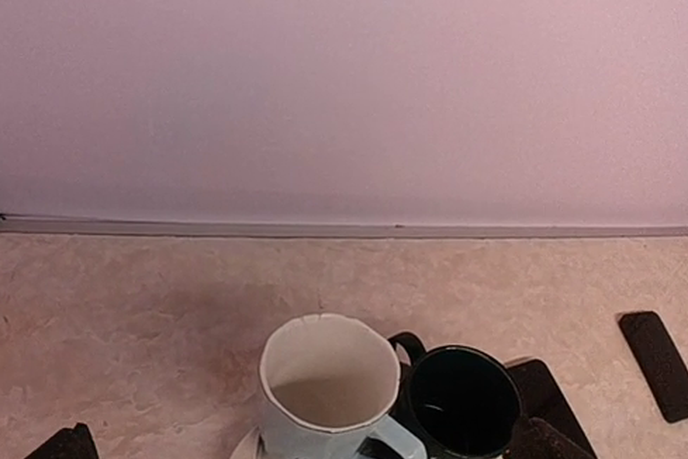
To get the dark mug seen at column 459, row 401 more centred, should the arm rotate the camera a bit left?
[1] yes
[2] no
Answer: 2
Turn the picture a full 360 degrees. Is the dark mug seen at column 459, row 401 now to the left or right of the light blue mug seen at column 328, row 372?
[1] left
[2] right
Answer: 2
